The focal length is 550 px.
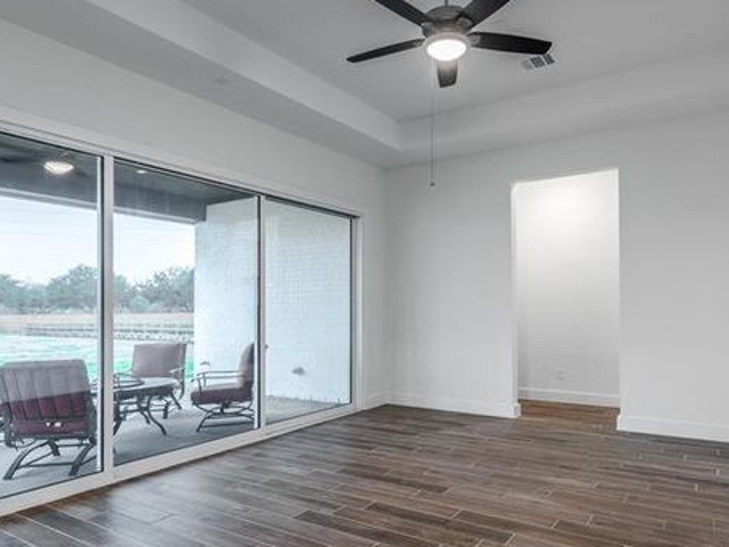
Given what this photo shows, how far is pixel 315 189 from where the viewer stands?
18.7 ft

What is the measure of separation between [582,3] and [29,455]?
15.3 ft

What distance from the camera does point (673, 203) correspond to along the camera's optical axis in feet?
16.5

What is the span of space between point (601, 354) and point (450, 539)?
15.5 feet

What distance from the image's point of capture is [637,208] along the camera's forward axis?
5.19m

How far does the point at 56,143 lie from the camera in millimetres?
3625

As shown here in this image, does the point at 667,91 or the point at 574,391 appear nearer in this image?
the point at 667,91

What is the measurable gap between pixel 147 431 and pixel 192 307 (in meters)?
1.01

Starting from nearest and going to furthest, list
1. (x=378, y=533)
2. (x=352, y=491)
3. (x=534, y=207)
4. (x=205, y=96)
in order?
1. (x=378, y=533)
2. (x=352, y=491)
3. (x=205, y=96)
4. (x=534, y=207)

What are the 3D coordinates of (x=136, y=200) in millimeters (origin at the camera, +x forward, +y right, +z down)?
(4114, -1665, -516)

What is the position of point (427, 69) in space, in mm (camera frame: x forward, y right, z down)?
(4713, 543, -1695)

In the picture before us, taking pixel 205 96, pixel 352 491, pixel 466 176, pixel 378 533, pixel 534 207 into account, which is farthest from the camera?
pixel 534 207

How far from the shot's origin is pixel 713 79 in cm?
436

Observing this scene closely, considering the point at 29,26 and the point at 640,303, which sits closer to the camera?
the point at 29,26

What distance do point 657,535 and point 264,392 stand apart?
11.1 ft

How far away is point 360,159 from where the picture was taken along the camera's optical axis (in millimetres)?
6391

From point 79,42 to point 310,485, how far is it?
325 cm

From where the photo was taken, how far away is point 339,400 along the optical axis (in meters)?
6.05

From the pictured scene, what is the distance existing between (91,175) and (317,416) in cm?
314

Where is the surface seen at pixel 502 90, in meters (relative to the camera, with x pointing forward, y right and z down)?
(5.17, 1.30, -1.68)

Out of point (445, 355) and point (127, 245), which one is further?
point (445, 355)

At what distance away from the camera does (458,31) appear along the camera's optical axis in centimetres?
325

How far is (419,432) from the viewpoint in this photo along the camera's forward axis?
5119 millimetres
